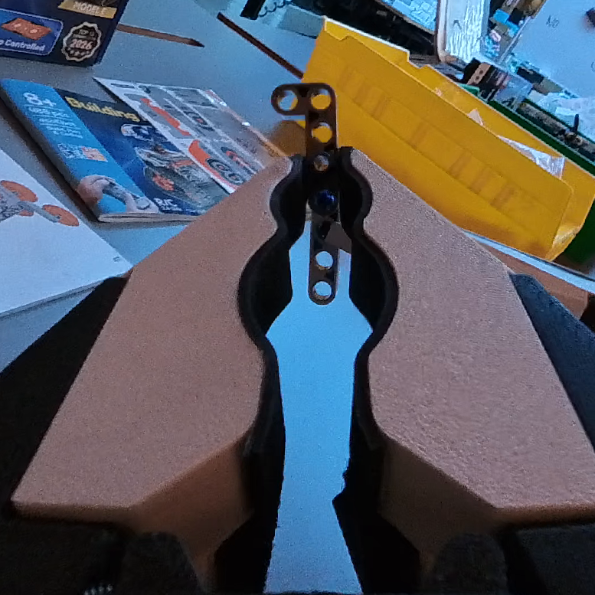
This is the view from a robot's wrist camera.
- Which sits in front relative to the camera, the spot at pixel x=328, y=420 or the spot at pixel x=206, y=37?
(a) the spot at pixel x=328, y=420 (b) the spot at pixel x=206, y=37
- a
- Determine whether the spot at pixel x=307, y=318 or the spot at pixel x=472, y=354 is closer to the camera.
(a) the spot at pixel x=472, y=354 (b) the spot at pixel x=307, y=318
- a
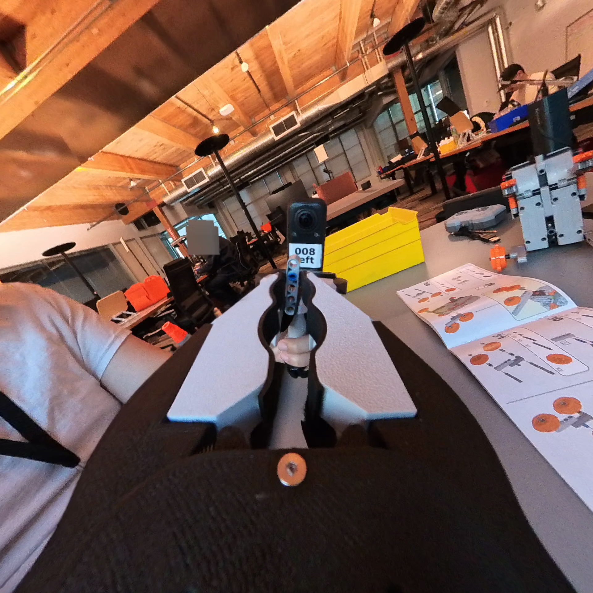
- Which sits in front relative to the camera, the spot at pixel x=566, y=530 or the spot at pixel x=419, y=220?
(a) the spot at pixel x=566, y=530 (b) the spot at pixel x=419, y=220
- a
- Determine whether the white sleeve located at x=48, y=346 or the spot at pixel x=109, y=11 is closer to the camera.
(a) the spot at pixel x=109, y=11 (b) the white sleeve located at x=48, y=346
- b
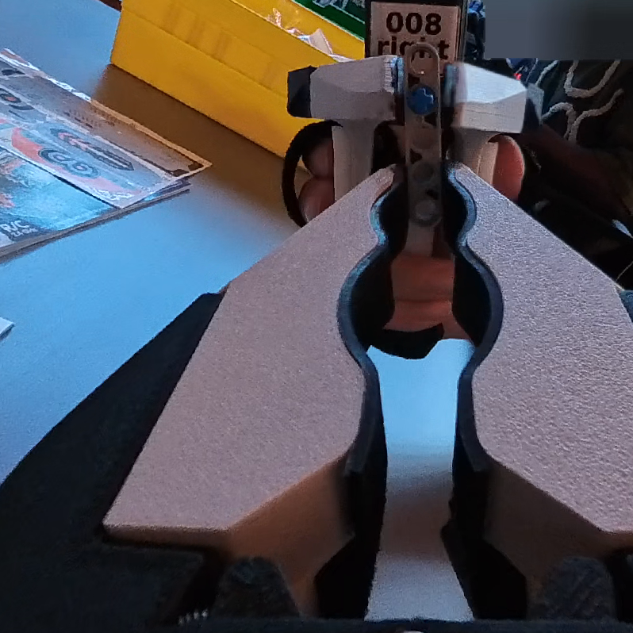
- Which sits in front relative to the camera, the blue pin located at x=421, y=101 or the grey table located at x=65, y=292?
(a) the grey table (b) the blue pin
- b
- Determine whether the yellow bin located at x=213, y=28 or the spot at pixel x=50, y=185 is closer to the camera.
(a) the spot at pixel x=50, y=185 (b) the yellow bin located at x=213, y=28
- a
